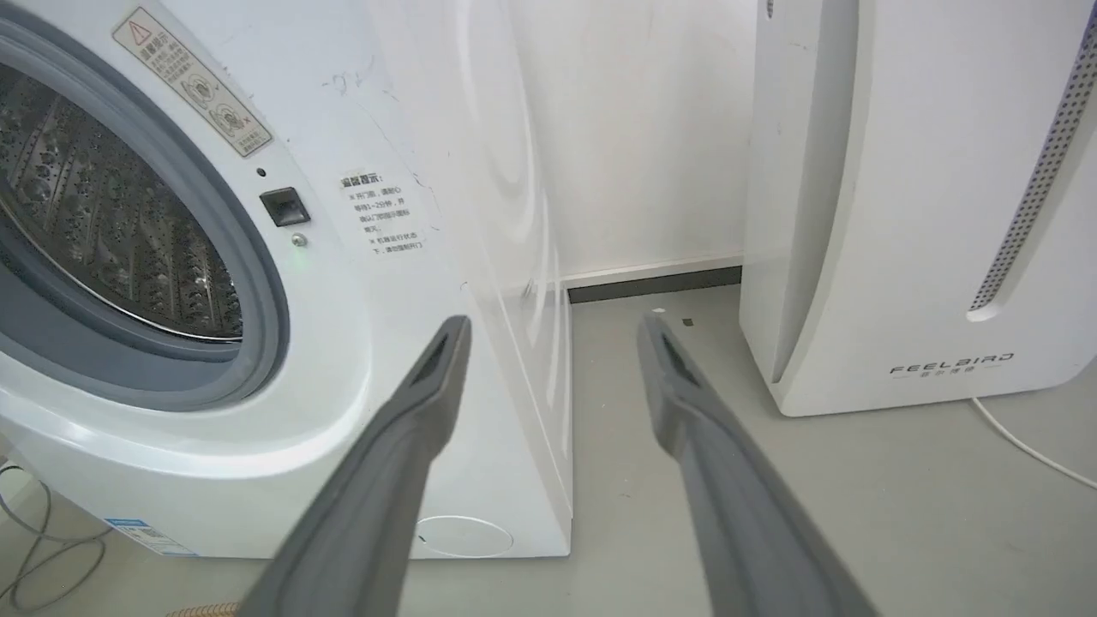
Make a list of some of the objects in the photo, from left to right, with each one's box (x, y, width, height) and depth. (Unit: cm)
1. white washing machine: [0, 0, 572, 558], 26.1 cm
2. white air purifier: [740, 0, 357, 416], 37.2 cm

